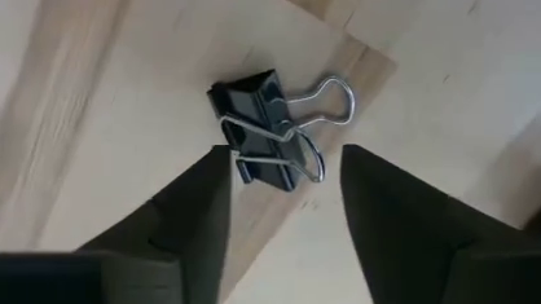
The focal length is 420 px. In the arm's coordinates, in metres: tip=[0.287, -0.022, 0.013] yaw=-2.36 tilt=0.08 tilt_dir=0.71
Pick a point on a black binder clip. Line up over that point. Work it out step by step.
Black binder clip: at (259, 130)
Spot straight below the gripper: (294, 126)
Offset right in the picture ≈ -0.011 m
Offset up in the picture ≈ 0.000 m
Picture right, in the arm's axes = (cos(yaw), sin(yaw)) = (cos(-2.36), sin(-2.36)) = (-0.710, -0.704)
Picture up, in the arm's axes = (-sin(yaw), cos(yaw)) = (0.704, -0.710)
Move = offset right * picture right + offset up * picture up = -0.011 * (-0.710, -0.704) + 0.000 * (0.704, -0.710) = (0.008, 0.008) m
New position = tip + move = (0.287, -0.022) + (0.008, 0.008) = (0.295, -0.014) m
Distance to move = sqrt(0.008^2 + 0.008^2) = 0.011 m
Lined up before moving (within 0.02 m)? 0.011 < 0.02, so yes
